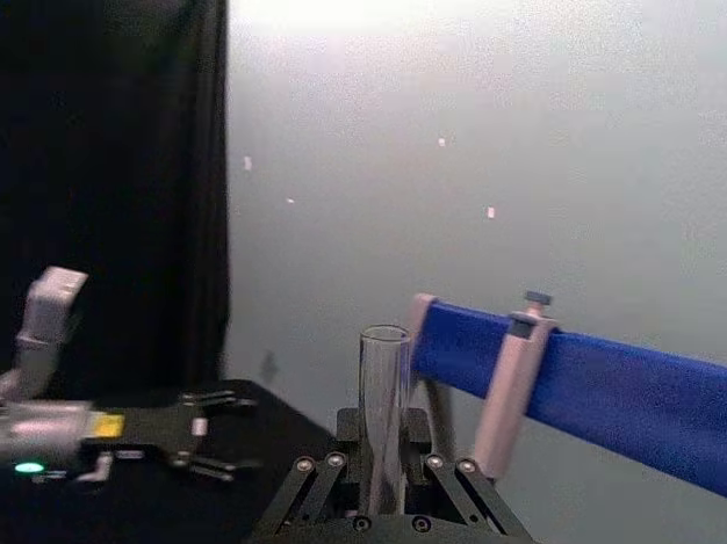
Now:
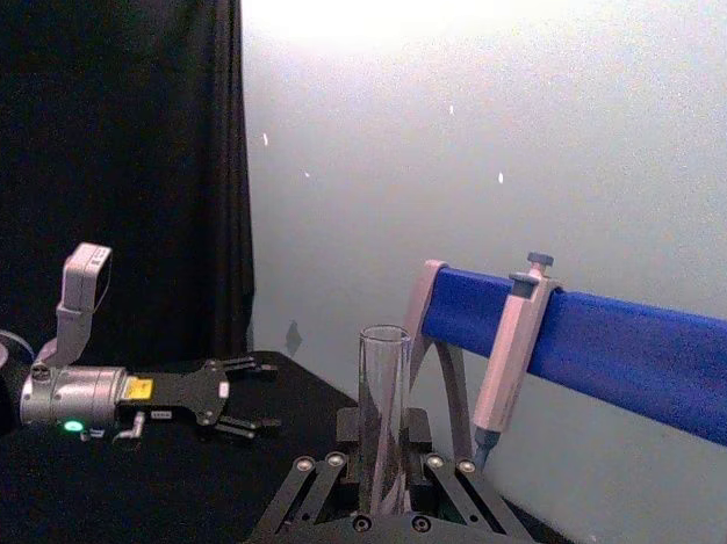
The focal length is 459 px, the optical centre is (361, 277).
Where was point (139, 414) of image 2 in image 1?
[103, 454]
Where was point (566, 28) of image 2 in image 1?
[559, 68]
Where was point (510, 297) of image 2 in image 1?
[508, 336]
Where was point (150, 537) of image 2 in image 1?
out of view
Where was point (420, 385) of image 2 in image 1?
hidden
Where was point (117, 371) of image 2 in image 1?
[84, 406]
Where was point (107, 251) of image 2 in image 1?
[82, 277]
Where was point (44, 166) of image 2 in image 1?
[13, 181]
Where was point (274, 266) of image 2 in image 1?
[252, 291]
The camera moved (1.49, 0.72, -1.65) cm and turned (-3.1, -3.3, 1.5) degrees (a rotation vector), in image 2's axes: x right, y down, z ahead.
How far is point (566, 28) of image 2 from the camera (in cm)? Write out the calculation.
Same point in image 1: (559, 68)
Lens distortion: small
With the camera's turn undone = (559, 68) rotated by (3.1, 3.3, -1.5) degrees = (591, 25)
Shift in x = 591 - 566 = 25 px
Pixels from centre = 591 - 361 = 230 px
Depth = (focal length · move right - pixels from centre · move ahead) / shift = (459 · 1.49 - 230 · (-1.65)) / 25 = (683.91 - (-379.5)) / 25 = 1063.41 / 25 = 42.5 cm
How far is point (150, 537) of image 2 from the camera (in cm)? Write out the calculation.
Same point in image 1: out of view, so can't triangulate
Estimated depth ≈ 43.1 cm
